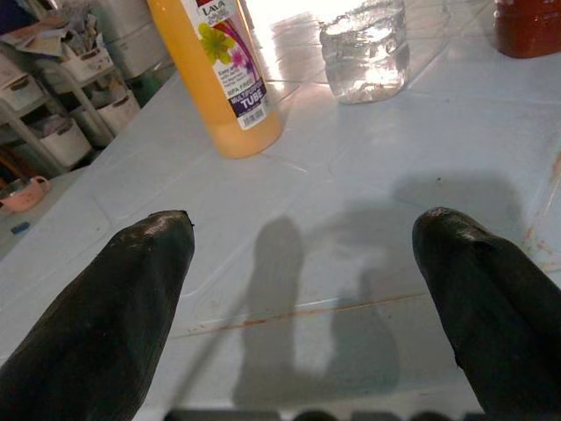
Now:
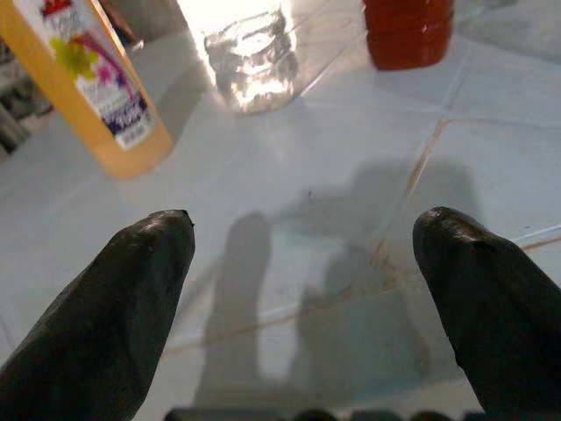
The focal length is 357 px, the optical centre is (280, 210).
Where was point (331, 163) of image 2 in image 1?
[456, 153]
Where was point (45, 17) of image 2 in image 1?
[198, 5]
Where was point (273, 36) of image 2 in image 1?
[392, 26]
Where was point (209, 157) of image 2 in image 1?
[321, 142]
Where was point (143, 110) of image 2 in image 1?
[263, 95]
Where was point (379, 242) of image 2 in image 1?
[525, 229]
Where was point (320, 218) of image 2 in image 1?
[453, 204]
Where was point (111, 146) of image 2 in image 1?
[232, 127]
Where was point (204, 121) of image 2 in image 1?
[308, 109]
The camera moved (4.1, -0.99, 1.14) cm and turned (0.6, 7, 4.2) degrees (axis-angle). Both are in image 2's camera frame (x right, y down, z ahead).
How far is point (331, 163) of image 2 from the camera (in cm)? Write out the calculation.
Same point in image 1: (456, 153)
Lens distortion: small
With the camera's turn undone = (456, 153) rotated by (-0.6, -7, -4.2) degrees = (400, 149)
Disparity in x = 400 - 331 = 69 px
Pixels from centre = 400 - 280 = 120 px
Depth = (focal length * move right - pixels from centre * move ahead) / disparity = (357 * 4.1 - 120 * 1.14) / 69 = (1463.7 - 136.8) / 69 = 1326.9 / 69 = 19.2 cm
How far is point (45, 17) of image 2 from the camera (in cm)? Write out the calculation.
Same point in image 1: (198, 5)
Lens distortion: small
With the camera's turn undone = (198, 5) rotated by (-0.6, -7, -4.2) degrees = (136, 10)
Disparity in x = 136 - 45 = 91 px
Pixels from centre = 136 - 280 = -144 px
Depth = (focal length * move right - pixels from centre * move ahead) / disparity = (357 * 4.1 - (-144) * 1.14) / 91 = (1463.7 - (-164.16)) / 91 = 1627.86 / 91 = 17.9 cm
